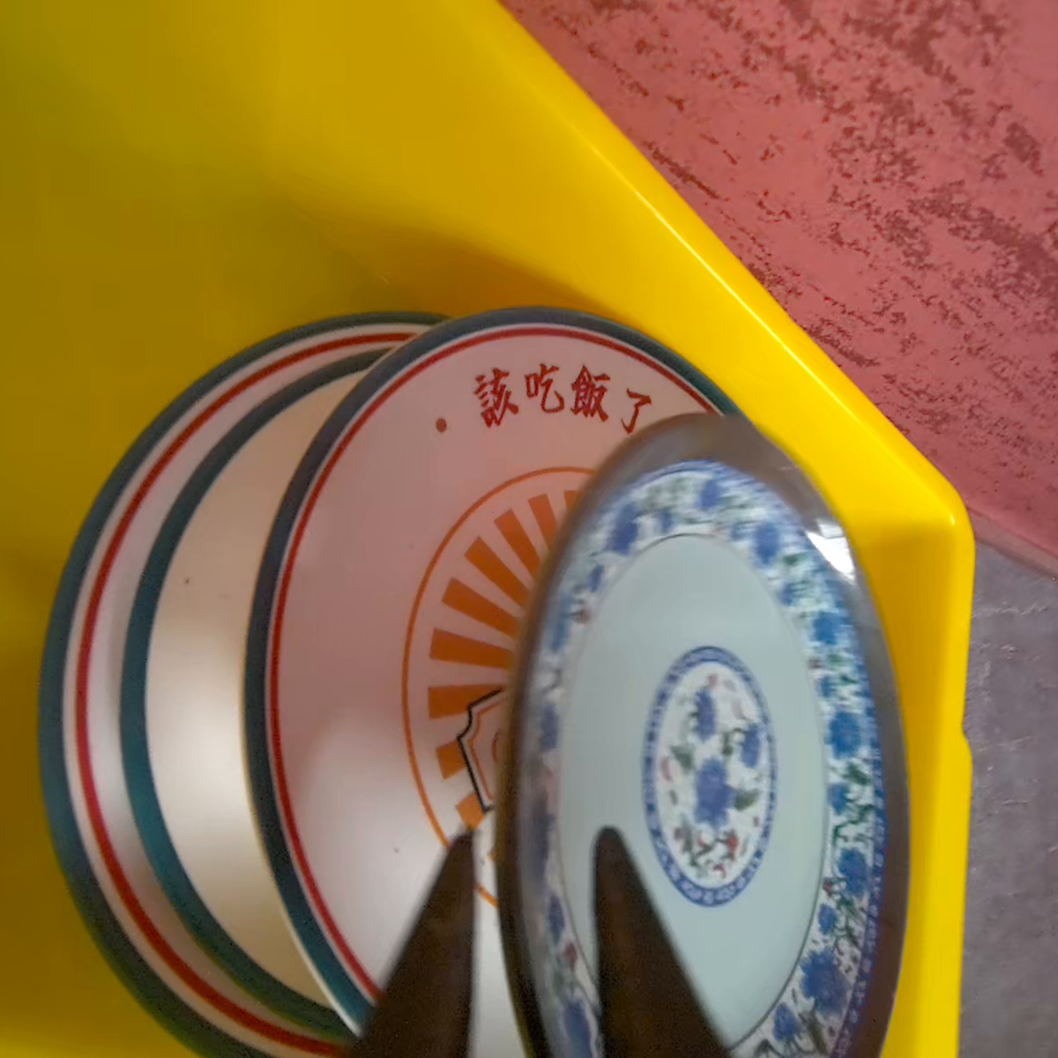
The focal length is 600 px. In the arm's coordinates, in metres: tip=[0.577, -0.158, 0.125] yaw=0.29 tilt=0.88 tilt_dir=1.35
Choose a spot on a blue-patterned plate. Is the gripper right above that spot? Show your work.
Blue-patterned plate: pixel (704, 729)
Spot straight below the gripper: (531, 869)
Offset right in the image ≈ 0.059 m
Offset up in the image ≈ 0.018 m
Image right, in the arm's axes = (cos(yaw), sin(yaw)) = (cos(0.29), sin(0.29)) = (0.958, 0.286)
Image up, in the arm's axes = (-sin(yaw), cos(yaw)) = (-0.286, 0.958)
Move = offset right · image right + offset up · image up = 0.059 · (0.958, 0.286) + 0.018 · (-0.286, 0.958) = (0.051, 0.034) m
New position = tip + move = (0.577, -0.158) + (0.051, 0.034) = (0.628, -0.124) m
Length of the move = √(0.051² + 0.034²) = 0.061 m
Lined up (within 0.02 m)? 0.061 ≥ 0.02, so no
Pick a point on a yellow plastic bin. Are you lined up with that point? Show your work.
Yellow plastic bin: pixel (22, 204)
Spot straight below the gripper: (531, 869)
Offset right in the image ≈ -0.104 m
Offset up in the image ≈ 0.146 m
Image right, in the arm's axes = (cos(yaw), sin(yaw)) = (cos(0.29), sin(0.29)) = (0.958, 0.286)
Image up, in the arm's axes = (-sin(yaw), cos(yaw)) = (-0.286, 0.958)
Move = offset right · image right + offset up · image up = -0.104 · (0.958, 0.286) + 0.146 · (-0.286, 0.958) = (-0.141, 0.110) m
New position = tip + move = (0.577, -0.158) + (-0.141, 0.110) = (0.436, -0.048) m
Length of the move = √((-0.141)² + 0.110²) = 0.179 m
Lined up (within 0.02 m)? 0.179 ≥ 0.02, so no
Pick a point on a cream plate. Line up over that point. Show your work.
Cream plate: pixel (450, 460)
Spot straight below the gripper: (531, 869)
Offset right in the image ≈ -0.004 m
Offset up in the image ≈ 0.074 m
Image right, in the arm's axes = (cos(yaw), sin(yaw)) = (cos(0.29), sin(0.29)) = (0.958, 0.286)
Image up, in the arm's axes = (-sin(yaw), cos(yaw)) = (-0.286, 0.958)
Move = offset right · image right + offset up · image up = -0.004 · (0.958, 0.286) + 0.074 · (-0.286, 0.958) = (-0.025, 0.070) m
New position = tip + move = (0.577, -0.158) + (-0.025, 0.070) = (0.552, -0.088) m
Length of the move = √((-0.025)² + 0.070²) = 0.074 m
Lined up already (within 0.02 m)? 0.074 ≥ 0.02, so no
